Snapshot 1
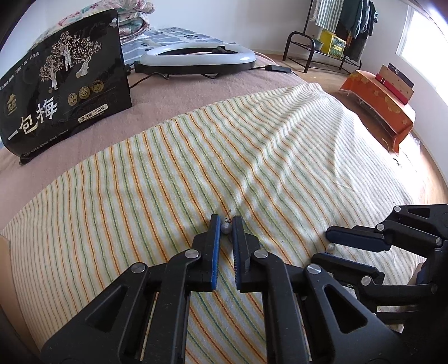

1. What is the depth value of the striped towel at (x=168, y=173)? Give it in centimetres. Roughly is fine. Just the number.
14
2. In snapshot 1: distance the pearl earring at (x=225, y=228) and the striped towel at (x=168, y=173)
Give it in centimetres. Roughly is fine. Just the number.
7
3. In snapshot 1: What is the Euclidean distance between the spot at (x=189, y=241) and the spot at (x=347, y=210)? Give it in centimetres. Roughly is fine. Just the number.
15
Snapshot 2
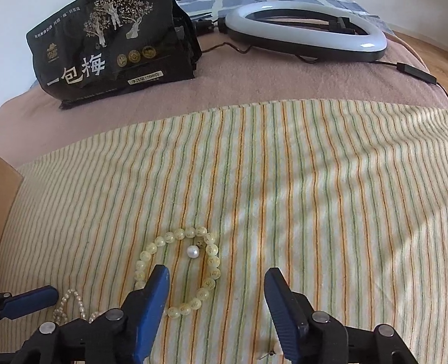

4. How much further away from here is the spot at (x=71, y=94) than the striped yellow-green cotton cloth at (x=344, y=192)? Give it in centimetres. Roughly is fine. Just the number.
12
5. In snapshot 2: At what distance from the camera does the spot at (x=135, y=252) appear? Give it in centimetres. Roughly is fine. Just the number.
15
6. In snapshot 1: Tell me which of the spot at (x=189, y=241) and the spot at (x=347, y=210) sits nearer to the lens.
spot at (x=189, y=241)
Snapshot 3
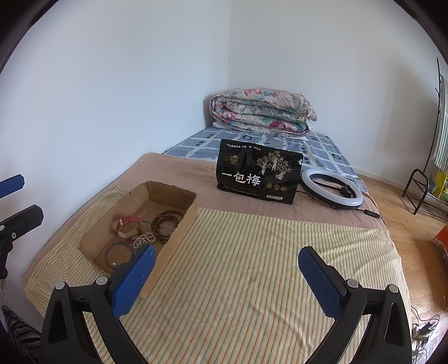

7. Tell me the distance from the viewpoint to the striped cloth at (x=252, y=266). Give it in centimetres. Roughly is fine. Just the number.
31
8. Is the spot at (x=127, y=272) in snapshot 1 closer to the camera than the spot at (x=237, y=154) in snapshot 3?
Yes
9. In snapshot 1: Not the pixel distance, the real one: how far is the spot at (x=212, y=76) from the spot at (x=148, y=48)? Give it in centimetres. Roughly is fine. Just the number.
45
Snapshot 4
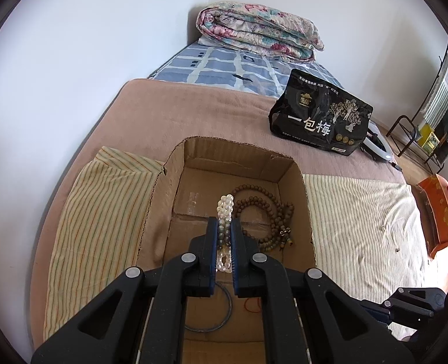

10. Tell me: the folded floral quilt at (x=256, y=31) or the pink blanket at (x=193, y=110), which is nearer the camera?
pink blanket
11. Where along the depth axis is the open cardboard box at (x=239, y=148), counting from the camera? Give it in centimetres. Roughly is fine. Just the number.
24
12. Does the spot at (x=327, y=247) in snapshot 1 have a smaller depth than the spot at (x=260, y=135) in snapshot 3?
Yes
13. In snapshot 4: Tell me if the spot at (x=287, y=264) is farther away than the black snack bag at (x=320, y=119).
No
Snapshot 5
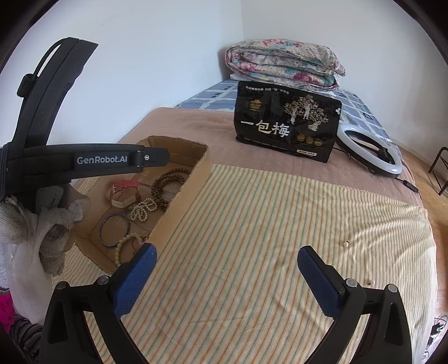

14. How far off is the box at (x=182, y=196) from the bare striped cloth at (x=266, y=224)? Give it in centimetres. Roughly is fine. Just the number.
13
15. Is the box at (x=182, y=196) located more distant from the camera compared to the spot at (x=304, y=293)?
Yes
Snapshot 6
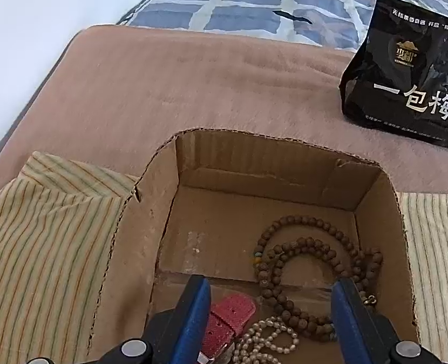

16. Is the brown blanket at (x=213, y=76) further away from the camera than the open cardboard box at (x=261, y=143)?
Yes
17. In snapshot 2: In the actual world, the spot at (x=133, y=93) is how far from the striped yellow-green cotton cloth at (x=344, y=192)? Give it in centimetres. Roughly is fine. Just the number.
26
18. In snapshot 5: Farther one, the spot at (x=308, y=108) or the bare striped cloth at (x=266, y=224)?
spot at (x=308, y=108)
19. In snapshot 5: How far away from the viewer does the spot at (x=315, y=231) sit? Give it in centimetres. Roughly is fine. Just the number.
24
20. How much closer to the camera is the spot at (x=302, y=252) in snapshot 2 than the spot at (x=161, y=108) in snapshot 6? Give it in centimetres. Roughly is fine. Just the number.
22
